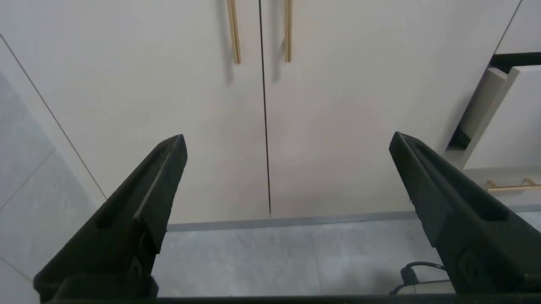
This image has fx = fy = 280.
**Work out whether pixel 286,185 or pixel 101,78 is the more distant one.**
pixel 286,185

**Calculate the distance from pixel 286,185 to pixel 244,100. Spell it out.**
twenty-five centimetres

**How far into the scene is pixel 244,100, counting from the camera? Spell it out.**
fifty-one centimetres

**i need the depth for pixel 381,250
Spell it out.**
eighty centimetres

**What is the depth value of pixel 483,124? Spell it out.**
fifty-two centimetres

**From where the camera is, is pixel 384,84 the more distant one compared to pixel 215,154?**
no

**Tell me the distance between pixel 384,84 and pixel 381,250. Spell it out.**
fifty-two centimetres

